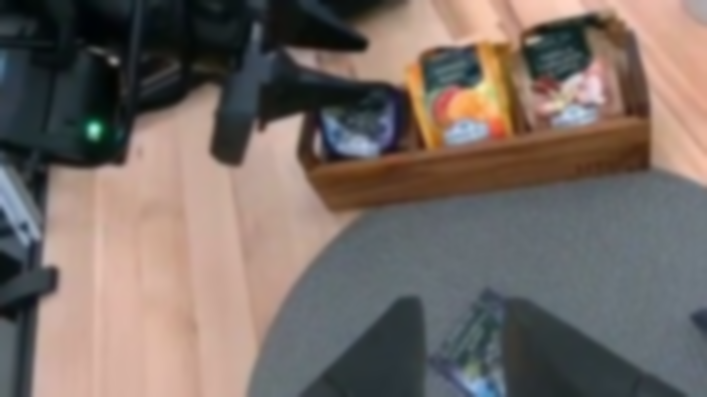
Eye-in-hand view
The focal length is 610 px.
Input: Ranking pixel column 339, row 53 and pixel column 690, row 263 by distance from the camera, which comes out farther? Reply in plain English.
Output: Pixel column 339, row 53 sits farther back.
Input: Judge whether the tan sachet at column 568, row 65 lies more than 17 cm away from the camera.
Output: yes
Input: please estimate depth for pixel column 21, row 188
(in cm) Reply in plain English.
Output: The camera is 62.1 cm from pixel column 21, row 188.
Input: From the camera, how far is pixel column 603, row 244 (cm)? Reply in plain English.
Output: The camera is 39.4 cm from pixel column 603, row 244.
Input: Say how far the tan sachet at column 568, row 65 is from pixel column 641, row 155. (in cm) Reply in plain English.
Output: The distance is about 7.9 cm.
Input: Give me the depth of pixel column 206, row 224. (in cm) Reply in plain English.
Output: 53.9 cm from the camera.
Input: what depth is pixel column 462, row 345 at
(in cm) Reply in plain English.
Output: Estimated at 38.8 cm.
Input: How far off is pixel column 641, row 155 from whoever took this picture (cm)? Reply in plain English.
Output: Depth: 39.9 cm.
